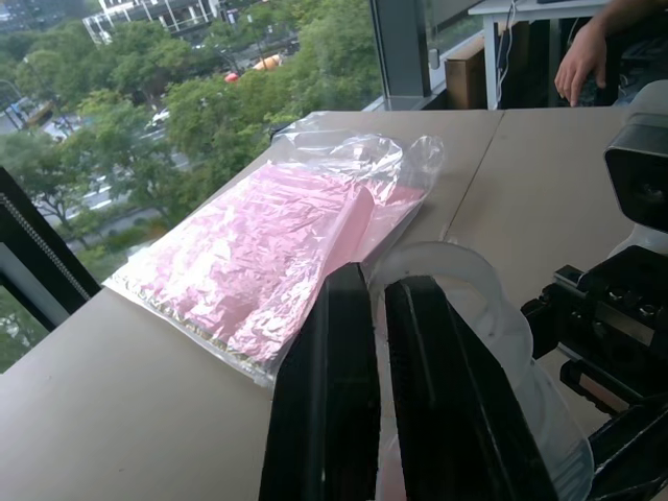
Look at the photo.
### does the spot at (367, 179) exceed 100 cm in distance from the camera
No

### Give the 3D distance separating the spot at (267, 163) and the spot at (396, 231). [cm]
28.6 cm

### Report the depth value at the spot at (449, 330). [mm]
70 mm

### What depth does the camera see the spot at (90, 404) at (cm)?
36.8 cm

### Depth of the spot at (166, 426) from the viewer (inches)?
13.0 in

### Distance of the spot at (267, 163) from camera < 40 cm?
No

